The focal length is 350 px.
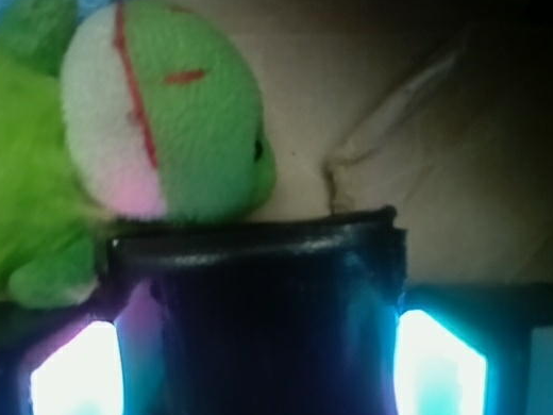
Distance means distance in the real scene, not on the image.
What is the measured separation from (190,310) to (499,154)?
0.071m

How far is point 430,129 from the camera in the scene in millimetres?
76

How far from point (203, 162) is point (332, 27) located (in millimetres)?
45

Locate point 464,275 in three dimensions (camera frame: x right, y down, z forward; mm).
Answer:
(40, 15, 78)

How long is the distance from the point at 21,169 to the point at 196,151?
0.024m

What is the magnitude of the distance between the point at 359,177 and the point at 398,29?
33 mm

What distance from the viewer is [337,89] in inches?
2.88

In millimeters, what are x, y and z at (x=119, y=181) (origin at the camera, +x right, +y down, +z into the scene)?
(-21, -4, 46)

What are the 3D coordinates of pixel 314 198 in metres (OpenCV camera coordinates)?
(0.008, -0.002, 0.074)

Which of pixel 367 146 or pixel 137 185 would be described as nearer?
pixel 137 185

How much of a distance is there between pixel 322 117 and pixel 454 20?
3.7cm

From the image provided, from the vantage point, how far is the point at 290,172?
0.239ft

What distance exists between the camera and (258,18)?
0.071 metres

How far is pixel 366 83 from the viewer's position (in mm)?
74

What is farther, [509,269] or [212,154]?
[509,269]

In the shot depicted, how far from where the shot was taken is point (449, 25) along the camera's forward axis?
0.075 meters

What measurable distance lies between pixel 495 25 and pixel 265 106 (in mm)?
54

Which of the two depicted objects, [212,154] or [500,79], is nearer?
[212,154]

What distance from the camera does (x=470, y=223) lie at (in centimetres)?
7.7

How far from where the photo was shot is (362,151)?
0.074m

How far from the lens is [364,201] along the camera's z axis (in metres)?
0.075
